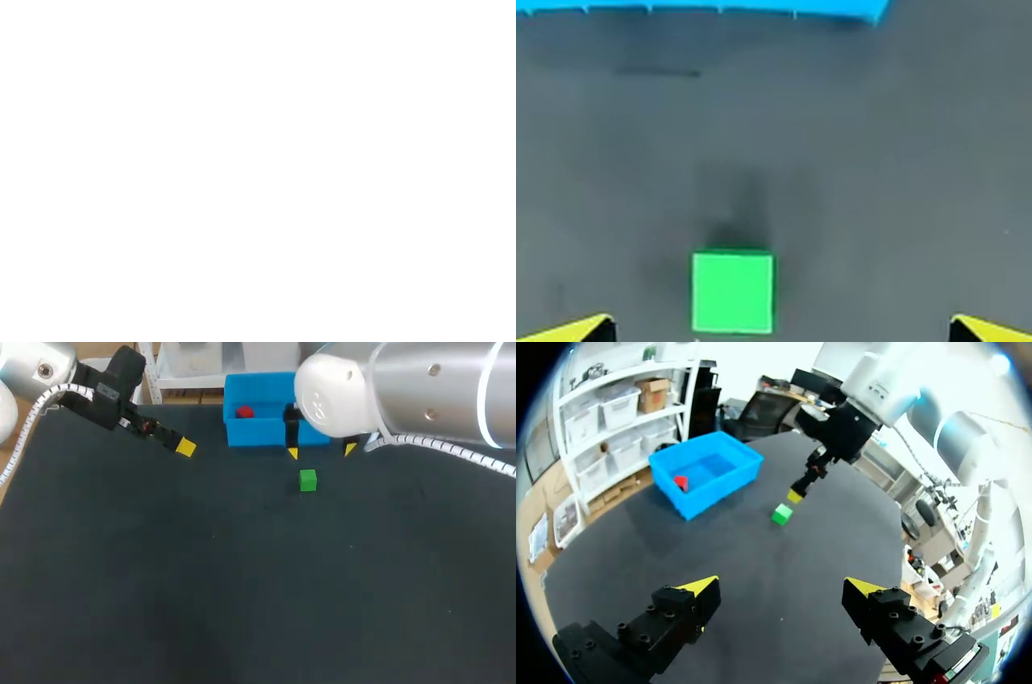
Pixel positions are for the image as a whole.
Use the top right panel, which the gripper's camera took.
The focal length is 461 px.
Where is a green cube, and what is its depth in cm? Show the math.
Position in the image: (736, 290)
Edge pixels: (692, 293), (772, 293)
Apparent size = 772 - 692 = 80 px
Actual size ≈ 2.9 cm
Distance = focal length · actual size / apparent size = 461 · 2.9 / 80 = 16.7 cm
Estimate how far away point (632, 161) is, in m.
0.189
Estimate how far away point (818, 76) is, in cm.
19.7
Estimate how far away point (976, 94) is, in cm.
20.0
